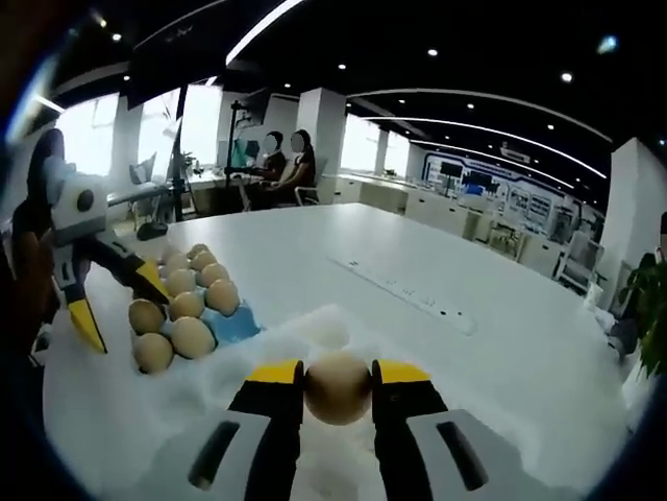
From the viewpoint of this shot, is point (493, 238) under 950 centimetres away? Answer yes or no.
yes
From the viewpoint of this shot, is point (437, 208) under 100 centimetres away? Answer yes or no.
no
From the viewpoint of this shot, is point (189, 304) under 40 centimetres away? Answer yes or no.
yes
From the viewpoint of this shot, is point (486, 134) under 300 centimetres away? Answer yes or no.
no
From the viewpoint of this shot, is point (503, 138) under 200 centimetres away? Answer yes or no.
no
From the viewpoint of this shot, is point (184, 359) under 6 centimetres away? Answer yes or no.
no
